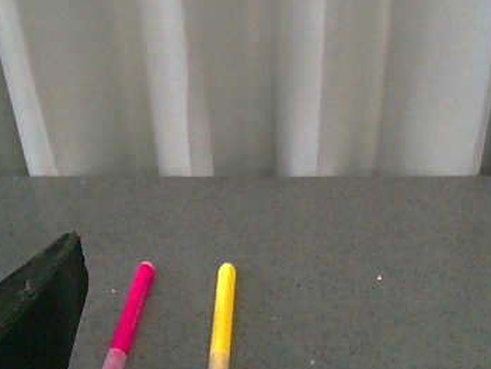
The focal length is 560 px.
Q: so is the pink pen at pixel (126, 329) left of the tool tip or what
A: Yes.
Q: how far do the fingers have to go forward to get to the pink pen at pixel (126, 329)
A: In the gripper's forward direction, the gap from the tips to the pink pen at pixel (126, 329) measures 22.6 cm.
